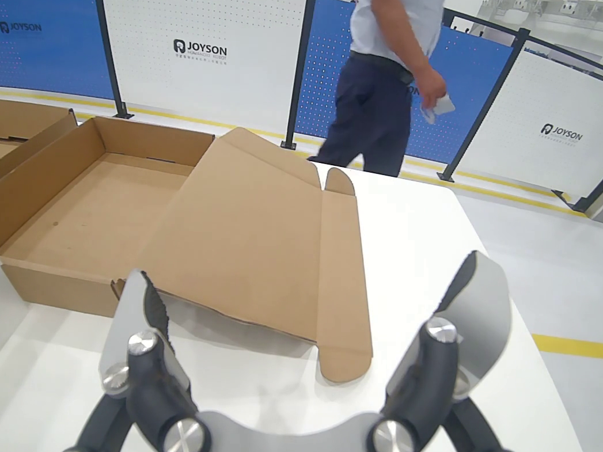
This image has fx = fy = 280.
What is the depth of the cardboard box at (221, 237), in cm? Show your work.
True span ≈ 48.3 cm
Edge pixels: (1, 179), (363, 275)
Apparent span = sqrt((363 - 1)^2 + (275 - 179)^2) = 375 px
Distance from the camera = focal length * true span / apparent span = 280 * 48.3 / 375 = 36.1 cm
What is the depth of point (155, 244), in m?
0.281
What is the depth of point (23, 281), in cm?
25.9
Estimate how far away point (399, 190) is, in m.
0.561
